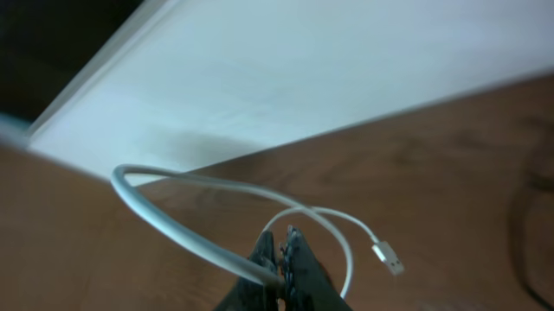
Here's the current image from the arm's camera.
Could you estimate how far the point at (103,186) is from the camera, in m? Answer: I'd say 1.057 m.
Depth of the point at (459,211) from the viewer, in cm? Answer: Somewhere near 36.9 cm.
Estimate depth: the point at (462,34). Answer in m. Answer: I'd say 0.347 m.
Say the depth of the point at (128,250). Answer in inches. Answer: That's 34.8 in.
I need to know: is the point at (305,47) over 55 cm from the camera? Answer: No.
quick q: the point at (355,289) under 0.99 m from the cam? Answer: Yes.
